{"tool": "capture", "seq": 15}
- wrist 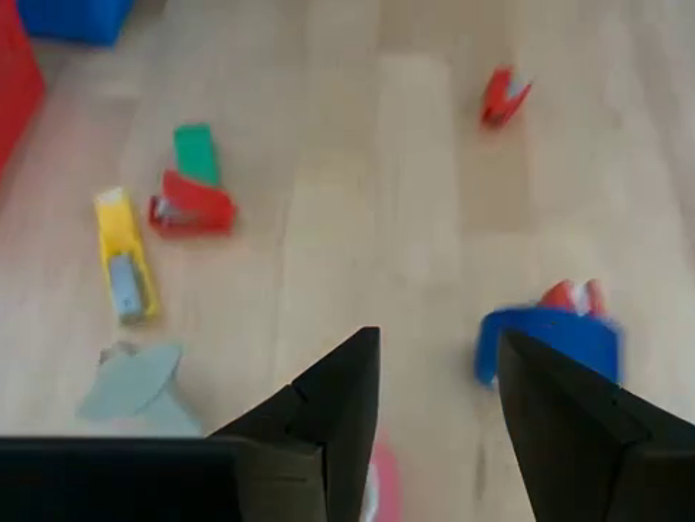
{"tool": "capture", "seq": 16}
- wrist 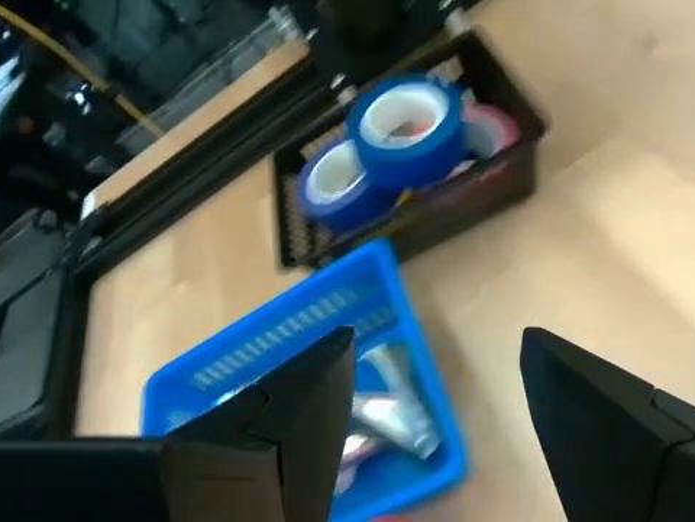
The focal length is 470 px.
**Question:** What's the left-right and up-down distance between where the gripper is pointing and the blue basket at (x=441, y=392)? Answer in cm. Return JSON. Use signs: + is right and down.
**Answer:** {"right_cm": 0.7, "down_cm": 4.8}

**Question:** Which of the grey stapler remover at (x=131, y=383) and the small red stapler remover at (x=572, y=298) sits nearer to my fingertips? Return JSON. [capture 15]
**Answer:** {"result": "grey stapler remover"}

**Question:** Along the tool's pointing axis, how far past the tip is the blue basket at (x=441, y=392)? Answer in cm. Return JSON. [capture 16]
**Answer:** {"result_cm": 5.1}

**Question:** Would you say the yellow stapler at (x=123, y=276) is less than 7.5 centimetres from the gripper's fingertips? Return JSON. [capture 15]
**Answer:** {"result": false}

